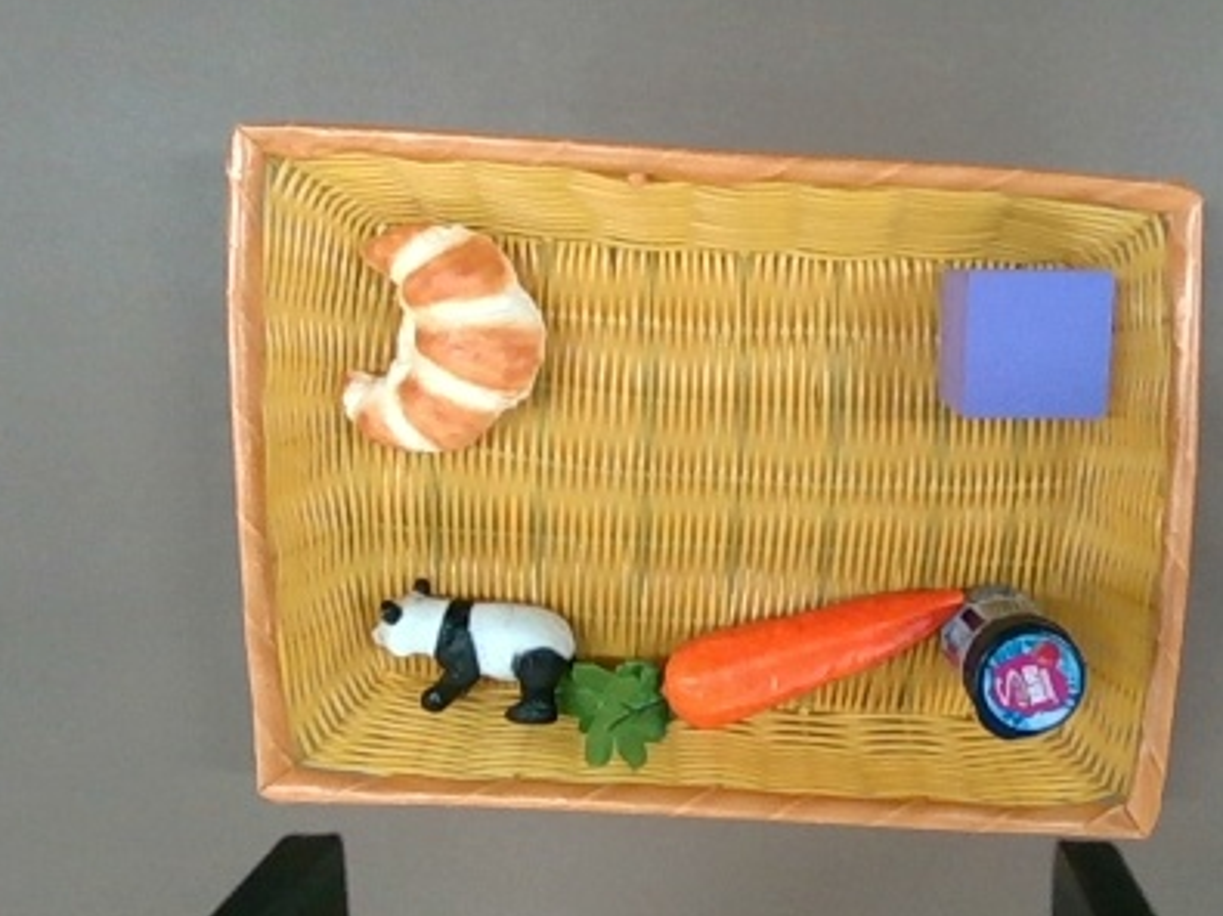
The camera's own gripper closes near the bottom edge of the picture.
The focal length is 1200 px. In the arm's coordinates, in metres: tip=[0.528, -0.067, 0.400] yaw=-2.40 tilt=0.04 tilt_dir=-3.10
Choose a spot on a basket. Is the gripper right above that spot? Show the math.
Basket: pixel (735, 447)
Where the gripper would land: (725, 494)
Gap right in the picture ≈ 0.005 m
Gap up in the picture ≈ 0.022 m
Picture right, in the arm's axes = (cos(yaw), sin(yaw)) = (cos(-2.40), sin(-2.40)) = (-0.737, -0.675)
Picture up, in the arm's axes = (-sin(yaw), cos(yaw)) = (0.675, -0.737)
Move = gap right × picture right + gap up × picture up = 0.005 × (-0.737, -0.675) + 0.022 × (0.675, -0.737) = (0.011, -0.020) m
Target = tip + move = (0.528, -0.067) + (0.011, -0.020) = (0.539, -0.087) m
Length of the move = √(0.011² + (-0.020)²) = 0.023 m
Lined up (within 0.02 m)? 0.023 ≥ 0.02, so no
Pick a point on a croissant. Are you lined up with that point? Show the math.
Croissant: pixel (472, 329)
Where the gripper would land: (725, 494)
Gap right in the picture ≈ -0.103 m
Gap up in the picture ≈ 0.079 m
Picture right, in the arm's axes = (cos(yaw), sin(yaw)) = (cos(-2.40), sin(-2.40)) = (-0.737, -0.675)
Picture up, in the arm's axes = (-sin(yaw), cos(yaw)) = (0.675, -0.737)
Move = gap right × picture right + gap up × picture up = -0.103 × (-0.737, -0.675) + 0.079 × (0.675, -0.737) = (0.129, 0.011) m
Target = tip + move = (0.528, -0.067) + (0.129, 0.011) = (0.657, -0.056) m
Length of the move = √(0.129² + 0.011²) = 0.129 m
Lined up (within 0.02 m)? 0.129 ≥ 0.02, so no
